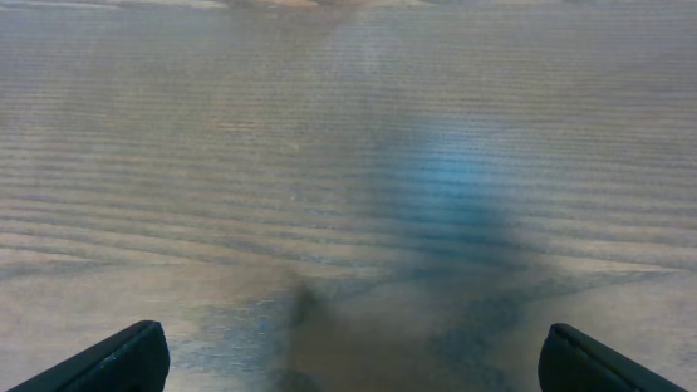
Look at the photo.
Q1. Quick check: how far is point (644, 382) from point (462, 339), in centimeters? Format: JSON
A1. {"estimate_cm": 10.6}

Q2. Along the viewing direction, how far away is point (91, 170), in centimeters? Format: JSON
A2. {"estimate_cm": 21.4}

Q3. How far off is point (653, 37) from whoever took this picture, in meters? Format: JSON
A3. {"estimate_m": 0.244}

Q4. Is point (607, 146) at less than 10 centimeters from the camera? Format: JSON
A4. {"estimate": false}

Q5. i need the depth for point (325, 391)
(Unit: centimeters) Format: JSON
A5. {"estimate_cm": 16.0}

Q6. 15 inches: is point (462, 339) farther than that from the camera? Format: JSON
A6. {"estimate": false}

